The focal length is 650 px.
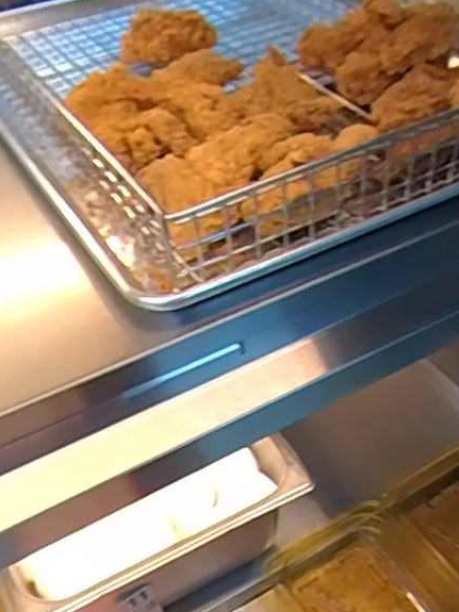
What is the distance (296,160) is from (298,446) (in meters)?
0.659

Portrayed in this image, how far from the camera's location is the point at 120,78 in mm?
607

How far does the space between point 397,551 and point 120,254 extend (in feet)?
1.598

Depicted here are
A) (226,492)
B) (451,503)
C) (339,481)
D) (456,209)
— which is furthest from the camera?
(339,481)

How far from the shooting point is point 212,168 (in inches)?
20.49

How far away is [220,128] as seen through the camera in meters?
0.585

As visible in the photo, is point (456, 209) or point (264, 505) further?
point (264, 505)

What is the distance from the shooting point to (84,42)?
34.75 inches

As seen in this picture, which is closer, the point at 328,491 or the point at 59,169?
the point at 59,169

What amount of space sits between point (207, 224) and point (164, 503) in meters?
0.360

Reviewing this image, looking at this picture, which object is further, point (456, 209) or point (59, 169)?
point (59, 169)

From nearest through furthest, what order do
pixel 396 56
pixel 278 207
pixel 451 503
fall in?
pixel 278 207 → pixel 396 56 → pixel 451 503

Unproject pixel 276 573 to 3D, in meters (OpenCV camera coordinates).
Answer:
(0.054, 0.311, 0.729)

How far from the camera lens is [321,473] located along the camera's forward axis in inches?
43.15

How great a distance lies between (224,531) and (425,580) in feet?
0.876

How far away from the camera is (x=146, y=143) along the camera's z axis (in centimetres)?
57.9

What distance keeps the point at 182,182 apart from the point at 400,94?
0.813 ft

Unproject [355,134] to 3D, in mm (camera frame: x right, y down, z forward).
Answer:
(101, -135, 537)

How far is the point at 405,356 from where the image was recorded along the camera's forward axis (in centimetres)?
57.2

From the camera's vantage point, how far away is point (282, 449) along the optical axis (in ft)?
2.291

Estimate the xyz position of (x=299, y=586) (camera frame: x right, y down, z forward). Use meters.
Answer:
(0.087, 0.347, 0.770)

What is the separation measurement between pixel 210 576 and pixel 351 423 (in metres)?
0.354

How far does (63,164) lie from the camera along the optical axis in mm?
655
